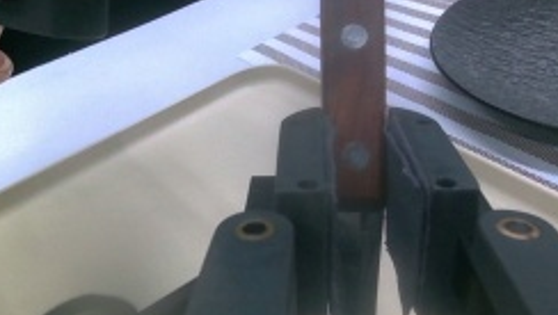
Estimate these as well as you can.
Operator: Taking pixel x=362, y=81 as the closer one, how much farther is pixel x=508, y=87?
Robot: 0.174 m, approximately.
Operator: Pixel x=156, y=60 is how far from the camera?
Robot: 0.429 m from the camera.
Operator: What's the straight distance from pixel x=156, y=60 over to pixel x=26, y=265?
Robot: roughly 0.221 m
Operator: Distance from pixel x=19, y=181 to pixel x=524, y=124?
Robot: My estimate is 0.284 m.
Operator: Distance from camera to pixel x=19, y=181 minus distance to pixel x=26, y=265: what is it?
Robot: My estimate is 0.040 m.
